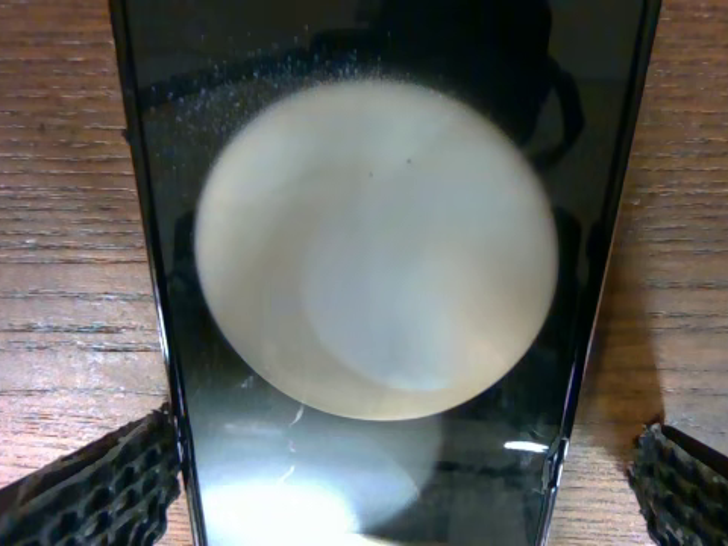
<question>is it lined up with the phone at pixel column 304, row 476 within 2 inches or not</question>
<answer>yep</answer>
